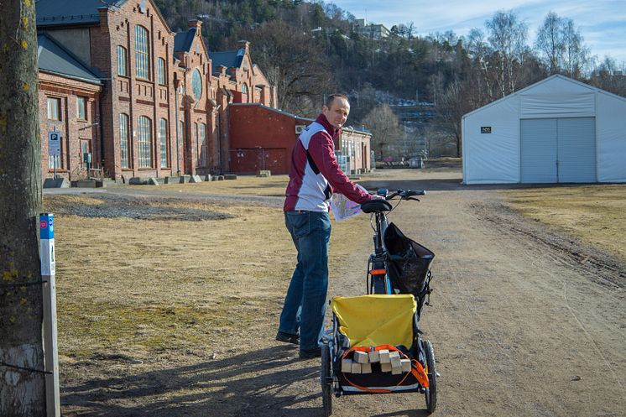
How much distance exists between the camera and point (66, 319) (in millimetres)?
7156

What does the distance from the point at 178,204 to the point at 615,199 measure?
49.8ft

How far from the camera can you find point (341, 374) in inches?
168

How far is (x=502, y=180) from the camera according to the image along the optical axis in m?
39.0

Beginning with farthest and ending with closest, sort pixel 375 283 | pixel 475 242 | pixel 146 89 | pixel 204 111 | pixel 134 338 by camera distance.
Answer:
pixel 204 111 → pixel 146 89 → pixel 475 242 → pixel 134 338 → pixel 375 283

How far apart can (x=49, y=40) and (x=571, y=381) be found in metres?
40.5

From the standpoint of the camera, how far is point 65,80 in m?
35.6

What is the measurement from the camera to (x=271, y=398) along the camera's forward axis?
187 inches

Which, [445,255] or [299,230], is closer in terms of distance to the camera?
[299,230]

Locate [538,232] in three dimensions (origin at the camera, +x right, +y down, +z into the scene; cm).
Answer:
(468, 51, 1470)

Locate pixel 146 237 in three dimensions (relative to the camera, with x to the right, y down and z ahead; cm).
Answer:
(-347, 60, 1475)

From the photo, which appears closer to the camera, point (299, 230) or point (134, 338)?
point (299, 230)

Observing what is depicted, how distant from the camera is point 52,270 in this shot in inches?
166

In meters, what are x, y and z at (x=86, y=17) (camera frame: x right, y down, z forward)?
(-12.81, -10.80, 39.91)

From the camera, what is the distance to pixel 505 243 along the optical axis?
1291 cm

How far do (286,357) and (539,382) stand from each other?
77.4 inches

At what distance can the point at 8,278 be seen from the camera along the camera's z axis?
416cm

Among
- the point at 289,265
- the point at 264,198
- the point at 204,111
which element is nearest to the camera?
the point at 289,265

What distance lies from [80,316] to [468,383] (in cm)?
419

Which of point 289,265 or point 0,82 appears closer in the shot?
point 0,82

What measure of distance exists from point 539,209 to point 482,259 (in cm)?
1156

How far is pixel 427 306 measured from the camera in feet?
24.6

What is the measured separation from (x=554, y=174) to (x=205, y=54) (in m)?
28.8
